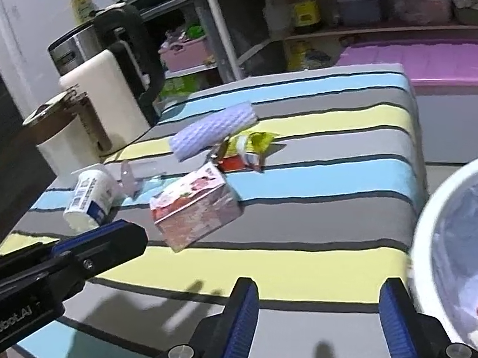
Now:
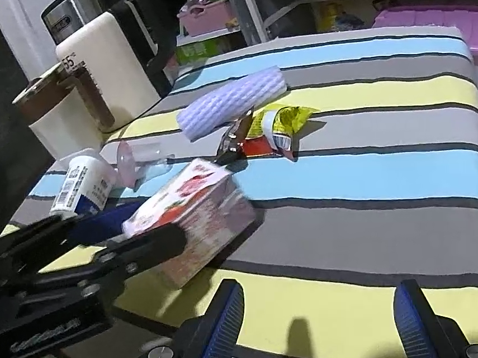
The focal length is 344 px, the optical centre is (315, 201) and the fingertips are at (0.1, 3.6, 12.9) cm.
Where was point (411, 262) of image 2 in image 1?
[342, 234]
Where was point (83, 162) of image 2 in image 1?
[92, 174]
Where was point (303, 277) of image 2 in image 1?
[264, 249]
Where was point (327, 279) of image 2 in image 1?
[281, 249]
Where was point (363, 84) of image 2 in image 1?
[317, 114]
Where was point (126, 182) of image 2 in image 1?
[127, 193]
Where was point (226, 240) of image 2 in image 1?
[215, 226]
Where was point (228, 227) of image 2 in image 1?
[218, 218]
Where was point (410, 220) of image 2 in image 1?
[343, 207]
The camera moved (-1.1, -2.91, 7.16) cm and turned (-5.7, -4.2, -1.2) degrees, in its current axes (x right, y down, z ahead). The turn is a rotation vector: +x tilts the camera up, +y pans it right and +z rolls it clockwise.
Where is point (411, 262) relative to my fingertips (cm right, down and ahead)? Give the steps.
Same point in image 1: (342, 234)
Lens distortion: small
Corrected for the turn = (342, 234) rotated by (5.7, 4.2, 1.2) degrees = (367, 201)
Parallax in y = 201 - 262 = -61 px
Pixels from centre = 201 - 201 = 0 px
Depth = (focal length × move down - pixels from centre × move ahead) / parallax = (344 × (-2.91) - 0 × 7.16) / (-61) = (-1001.04 - 0) / (-61) = -1001.04 / (-61) = 16.4 cm
Right of the camera ≈ 4.7 cm
Down from the camera ≈ 3.0 cm
Offset = (right, down, depth) - fingertips = (4.7, 3.0, 16.4) - (0.1, 3.6, 12.9) = (4.6, -0.6, 3.5) cm
Between the fingers? no
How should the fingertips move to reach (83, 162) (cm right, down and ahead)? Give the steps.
Same point in image 1: (92, 174)
Lens distortion: significant, but it mostly cancels in the depth
Corrected for the turn = (92, 174) rotated by (5.7, 4.2, 1.2) degrees = (125, 137)
Parallax in x = 125 - 83 = 42 px
Pixels from centre = 125 - 315 = -190 px
Depth = (focal length × move right - pixels from centre × move ahead) / parallax = (344 × (-1.1) - (-190) × 7.16) / 42 = (-378.4 - (-1360.4)) / 42 = 982 / 42 = 23.4 cm
Right of the camera ≈ -19.1 cm
Down from the camera ≈ -3.2 cm
Offset = (right, down, depth) - fingertips = (-19.1, -3.2, 23.4) - (0.1, 3.6, 12.9) = (-19.2, -6.8, 10.5) cm
Between the fingers? no
